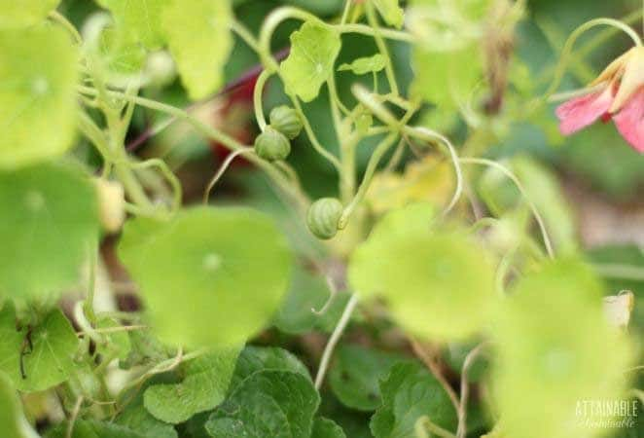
As far as I can tell, the flower petal at pixel (584, 110) is 16.4 in from the camera.
Checking the blurred leaf at pixel (208, 273) against the green seed pod at pixel (324, 217), the farther from the camera turns out to be the green seed pod.
The depth at the small serrated leaf at pixel (193, 387) is 16.6 in.
The 3D distance between the flower petal at pixel (584, 110) and the blurred leaf at pixel (208, 273) comes to 5.4 in.
In terms of distance to the camera, between the spot at pixel (27, 140) and the spot at pixel (139, 8) the larger belongs to the spot at pixel (139, 8).
In camera coordinates, the spot at pixel (425, 292) has a depth of 12.5 in.
Looking through the camera, the spot at pixel (426, 318) is about 12.4 in away.
